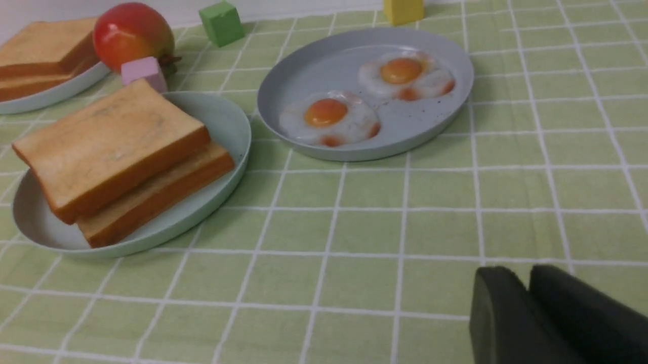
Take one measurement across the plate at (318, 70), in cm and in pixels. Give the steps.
Actual span ≈ 18.2 cm
Edges: (258, 107), (472, 82)
Span in pixels = √((472 − 258)² + (107 − 82)²) = 215 px
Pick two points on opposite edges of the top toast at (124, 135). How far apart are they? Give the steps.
Actual span ≈ 11.0 cm
Edges: (41, 185), (175, 105)
Span in pixels = √((175 − 41)² + (185 − 105)²) = 156 px
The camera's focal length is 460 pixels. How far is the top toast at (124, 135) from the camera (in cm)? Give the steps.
Depth = focal length × actual span / span in pixels = 460 × 11.0 / 156 = 32.4 cm
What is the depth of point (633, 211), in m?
0.28
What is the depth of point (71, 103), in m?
0.49
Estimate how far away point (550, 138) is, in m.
0.34
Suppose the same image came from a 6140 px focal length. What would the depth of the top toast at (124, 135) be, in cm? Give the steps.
Depth = focal length × actual span / span in pixels = 6140 × 11.0 / 156 = 432.9 cm
